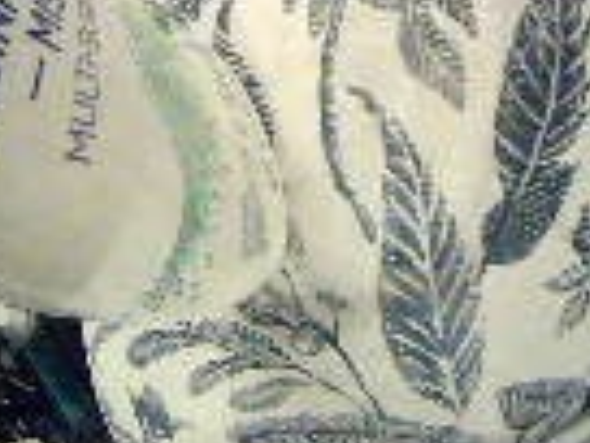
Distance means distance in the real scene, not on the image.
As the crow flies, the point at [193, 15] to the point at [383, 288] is 13 cm.
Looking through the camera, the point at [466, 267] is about 11 cm away.
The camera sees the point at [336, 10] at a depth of 10 cm.
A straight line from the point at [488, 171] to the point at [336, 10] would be 7 cm long.
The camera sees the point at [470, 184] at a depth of 11 cm.
